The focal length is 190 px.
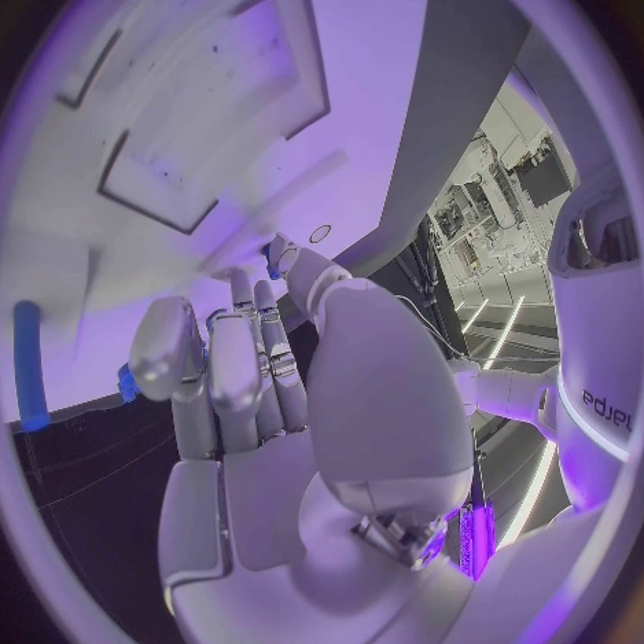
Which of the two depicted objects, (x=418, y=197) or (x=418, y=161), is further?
(x=418, y=197)

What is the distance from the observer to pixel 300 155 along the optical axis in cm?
8.0

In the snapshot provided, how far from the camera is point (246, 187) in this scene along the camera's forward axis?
7.7cm

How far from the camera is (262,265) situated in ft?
0.500

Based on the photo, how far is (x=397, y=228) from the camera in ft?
1.079

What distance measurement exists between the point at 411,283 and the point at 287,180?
2.187 feet

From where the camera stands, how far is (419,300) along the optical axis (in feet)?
2.107

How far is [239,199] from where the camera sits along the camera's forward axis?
0.081m

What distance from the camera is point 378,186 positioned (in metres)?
0.153

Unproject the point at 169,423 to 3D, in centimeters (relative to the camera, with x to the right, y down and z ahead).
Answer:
(-66.3, 35.8, 59.8)

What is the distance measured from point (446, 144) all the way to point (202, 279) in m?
0.262

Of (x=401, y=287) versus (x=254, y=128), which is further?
(x=401, y=287)

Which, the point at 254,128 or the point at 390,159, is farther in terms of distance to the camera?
the point at 390,159

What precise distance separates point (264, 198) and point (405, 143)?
0.390 feet

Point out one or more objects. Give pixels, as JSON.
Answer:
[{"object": "blue peg", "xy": [28, 383]}]

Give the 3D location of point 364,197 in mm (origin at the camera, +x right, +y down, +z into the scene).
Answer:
(40, -94, 157)

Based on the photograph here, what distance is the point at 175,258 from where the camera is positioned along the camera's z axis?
0.086 m

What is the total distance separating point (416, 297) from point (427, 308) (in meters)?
0.055
